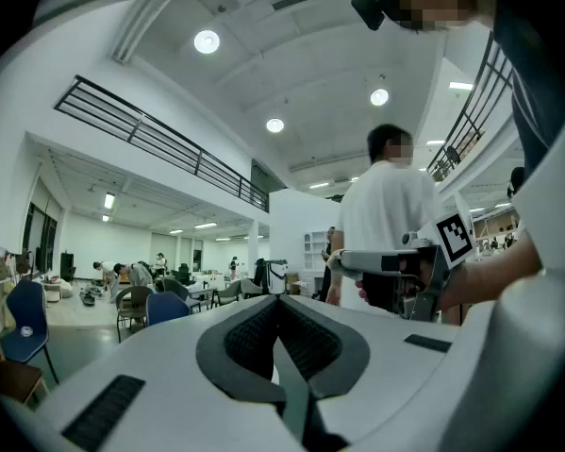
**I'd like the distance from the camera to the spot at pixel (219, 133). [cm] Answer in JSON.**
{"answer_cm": 405.7}

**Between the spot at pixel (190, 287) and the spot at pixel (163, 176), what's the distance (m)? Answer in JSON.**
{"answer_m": 2.405}

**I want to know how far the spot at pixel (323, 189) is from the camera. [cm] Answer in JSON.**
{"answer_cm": 999.9}

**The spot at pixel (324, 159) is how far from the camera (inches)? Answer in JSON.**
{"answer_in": 293.6}

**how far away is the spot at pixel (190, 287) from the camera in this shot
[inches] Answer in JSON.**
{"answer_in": 106.0}

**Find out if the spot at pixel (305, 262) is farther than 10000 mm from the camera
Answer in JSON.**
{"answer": false}

